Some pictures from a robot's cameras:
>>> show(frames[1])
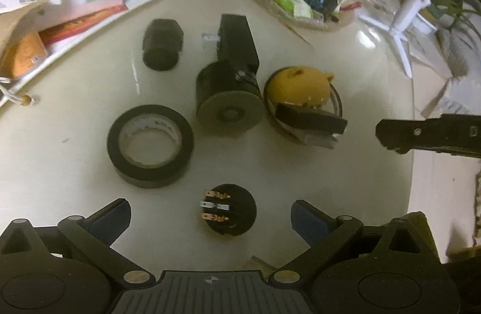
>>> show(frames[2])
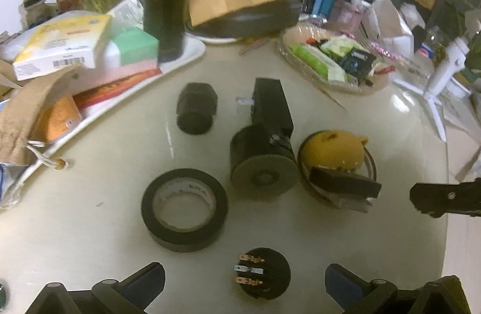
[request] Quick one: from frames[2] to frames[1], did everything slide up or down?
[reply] Up
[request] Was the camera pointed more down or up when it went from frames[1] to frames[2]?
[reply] Up
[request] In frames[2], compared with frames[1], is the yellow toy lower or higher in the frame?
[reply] Lower
